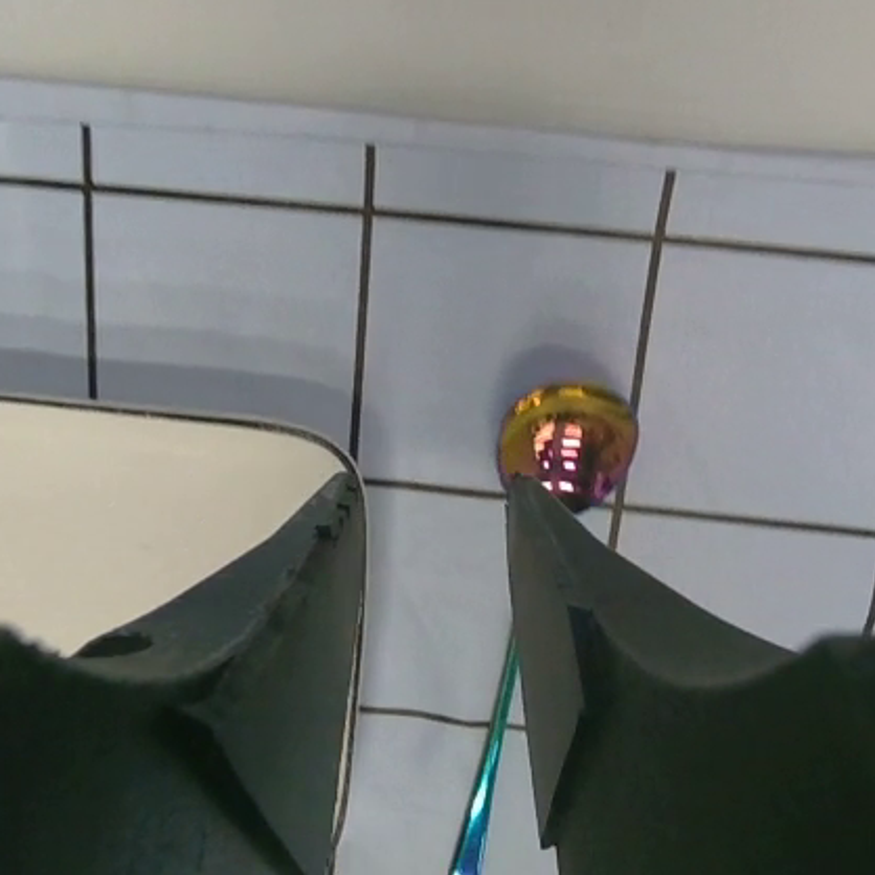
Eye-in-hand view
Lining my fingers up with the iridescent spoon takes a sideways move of 0.04 m right.
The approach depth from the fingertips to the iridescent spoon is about 0.05 m.
